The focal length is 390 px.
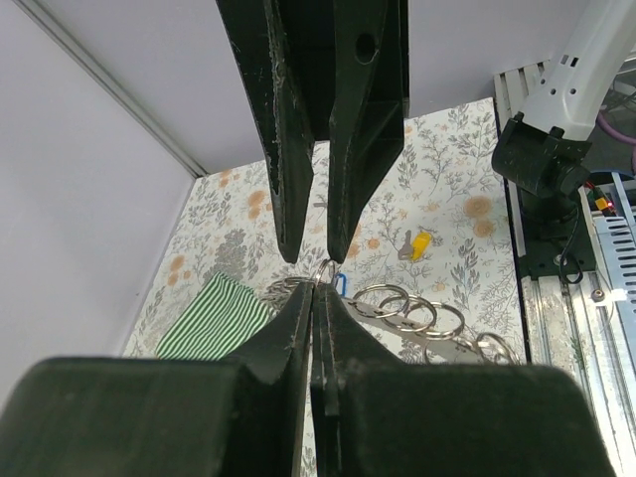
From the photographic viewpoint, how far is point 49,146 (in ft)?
2.318

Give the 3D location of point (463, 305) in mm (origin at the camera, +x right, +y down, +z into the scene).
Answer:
(184, 79, 495)

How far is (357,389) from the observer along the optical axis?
0.033 metres

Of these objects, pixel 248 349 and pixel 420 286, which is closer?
pixel 248 349

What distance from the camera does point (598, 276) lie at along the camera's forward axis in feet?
1.445

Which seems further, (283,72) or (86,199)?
(86,199)

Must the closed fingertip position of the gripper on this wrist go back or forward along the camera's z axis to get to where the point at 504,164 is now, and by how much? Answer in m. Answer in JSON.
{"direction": "forward", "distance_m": 0.290}

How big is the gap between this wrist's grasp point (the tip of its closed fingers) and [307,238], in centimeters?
54.2

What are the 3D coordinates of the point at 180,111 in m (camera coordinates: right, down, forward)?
(-0.320, -0.302, 0.878)

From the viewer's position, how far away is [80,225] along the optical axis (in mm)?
742

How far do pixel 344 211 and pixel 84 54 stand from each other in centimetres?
87.3

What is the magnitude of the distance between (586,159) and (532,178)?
189 mm

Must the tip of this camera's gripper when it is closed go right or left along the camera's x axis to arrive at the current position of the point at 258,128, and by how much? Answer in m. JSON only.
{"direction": "left", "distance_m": 0.020}

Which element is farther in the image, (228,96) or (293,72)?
(228,96)

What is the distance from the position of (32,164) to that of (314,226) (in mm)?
513

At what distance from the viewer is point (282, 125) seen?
0.149 m

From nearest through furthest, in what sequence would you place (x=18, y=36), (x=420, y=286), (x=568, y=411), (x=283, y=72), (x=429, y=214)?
1. (x=568, y=411)
2. (x=283, y=72)
3. (x=420, y=286)
4. (x=429, y=214)
5. (x=18, y=36)

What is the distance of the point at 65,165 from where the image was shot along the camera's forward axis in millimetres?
728

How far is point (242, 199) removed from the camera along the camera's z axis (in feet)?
2.783

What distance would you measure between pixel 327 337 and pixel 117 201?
857 mm

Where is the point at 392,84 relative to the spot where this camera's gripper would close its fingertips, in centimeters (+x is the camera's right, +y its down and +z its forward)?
(3.5, -8.7, 1.6)

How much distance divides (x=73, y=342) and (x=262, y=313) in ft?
1.238

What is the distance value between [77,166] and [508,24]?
0.823m

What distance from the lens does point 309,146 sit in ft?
0.589

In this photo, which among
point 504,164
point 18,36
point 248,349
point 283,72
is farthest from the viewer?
point 18,36

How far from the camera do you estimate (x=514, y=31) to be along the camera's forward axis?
0.635 meters

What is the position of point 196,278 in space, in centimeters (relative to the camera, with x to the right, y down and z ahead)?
(-24.8, 7.0, 77.1)
